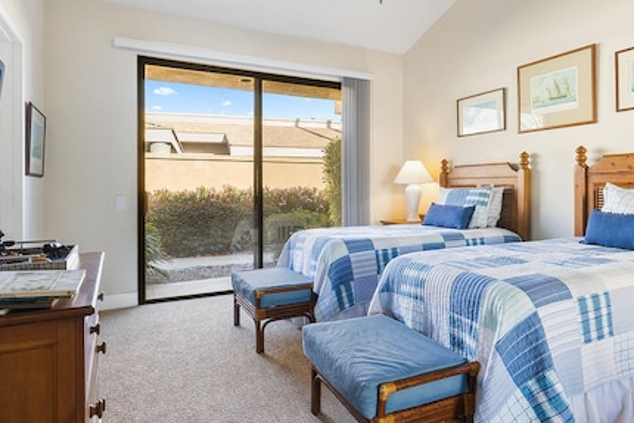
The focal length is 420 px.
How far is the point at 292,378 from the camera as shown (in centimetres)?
266

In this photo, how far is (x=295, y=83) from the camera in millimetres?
4903

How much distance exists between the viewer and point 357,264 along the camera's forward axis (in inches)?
120

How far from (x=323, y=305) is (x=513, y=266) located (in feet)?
4.41

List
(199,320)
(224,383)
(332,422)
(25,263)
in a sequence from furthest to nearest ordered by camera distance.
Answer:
(199,320) → (224,383) → (332,422) → (25,263)

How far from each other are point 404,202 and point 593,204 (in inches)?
94.0

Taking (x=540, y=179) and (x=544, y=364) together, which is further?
(x=540, y=179)

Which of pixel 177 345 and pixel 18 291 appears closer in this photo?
pixel 18 291

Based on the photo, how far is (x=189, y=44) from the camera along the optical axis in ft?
13.9

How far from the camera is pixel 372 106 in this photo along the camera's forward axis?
5.22m

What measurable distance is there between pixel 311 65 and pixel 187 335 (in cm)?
315

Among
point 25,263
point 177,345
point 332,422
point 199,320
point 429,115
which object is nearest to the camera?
point 25,263

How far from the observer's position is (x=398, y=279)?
2.31m

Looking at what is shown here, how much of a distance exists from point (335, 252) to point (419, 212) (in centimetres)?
237

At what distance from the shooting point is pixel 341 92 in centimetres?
515

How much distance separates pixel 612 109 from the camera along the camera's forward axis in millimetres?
3207

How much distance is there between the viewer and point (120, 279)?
4095 mm

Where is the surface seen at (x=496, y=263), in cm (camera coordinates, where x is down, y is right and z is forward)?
(27, 94, 219)

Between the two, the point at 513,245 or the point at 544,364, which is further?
the point at 513,245

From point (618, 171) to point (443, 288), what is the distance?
214 centimetres

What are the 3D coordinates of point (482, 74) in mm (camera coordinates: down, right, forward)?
(-1437, 1740, 4304)

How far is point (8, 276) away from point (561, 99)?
156 inches

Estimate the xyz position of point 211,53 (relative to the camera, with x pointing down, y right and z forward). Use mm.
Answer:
(-1611, -1067, 4263)
